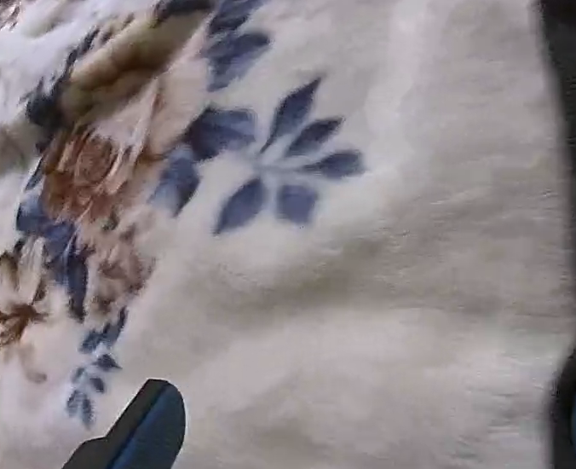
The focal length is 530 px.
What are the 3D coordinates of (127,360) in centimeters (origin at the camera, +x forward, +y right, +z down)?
(15.9, -5.3, 4.0)

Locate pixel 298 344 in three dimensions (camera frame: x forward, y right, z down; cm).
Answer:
(12.9, 0.2, 2.8)

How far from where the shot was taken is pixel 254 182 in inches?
6.06

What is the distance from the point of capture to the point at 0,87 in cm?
31.0

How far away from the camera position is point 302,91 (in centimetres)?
15.6

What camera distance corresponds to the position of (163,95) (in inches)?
7.56

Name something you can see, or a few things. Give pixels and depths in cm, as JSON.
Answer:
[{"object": "floral blanket", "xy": [353, 14], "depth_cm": 15.6}]

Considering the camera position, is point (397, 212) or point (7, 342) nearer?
point (397, 212)

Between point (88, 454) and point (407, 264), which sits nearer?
point (88, 454)

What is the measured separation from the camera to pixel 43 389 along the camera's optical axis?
17.8 cm

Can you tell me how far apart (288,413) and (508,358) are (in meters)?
0.055

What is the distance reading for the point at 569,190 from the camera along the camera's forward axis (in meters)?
0.104

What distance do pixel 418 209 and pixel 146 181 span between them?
102 mm

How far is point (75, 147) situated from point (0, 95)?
0.141 meters

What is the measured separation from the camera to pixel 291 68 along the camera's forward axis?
0.530ft

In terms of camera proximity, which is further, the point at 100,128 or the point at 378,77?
the point at 100,128

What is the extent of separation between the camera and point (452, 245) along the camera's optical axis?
11.6 centimetres

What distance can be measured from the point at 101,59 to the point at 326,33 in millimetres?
112
